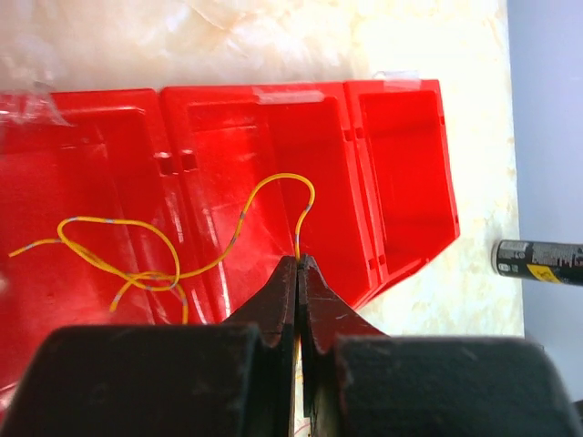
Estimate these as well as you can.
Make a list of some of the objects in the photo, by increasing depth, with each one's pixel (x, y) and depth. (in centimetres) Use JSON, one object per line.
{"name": "red plastic bin", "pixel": [185, 162], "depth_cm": 16.4}
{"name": "black cylindrical can", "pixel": [543, 261], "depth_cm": 48.3}

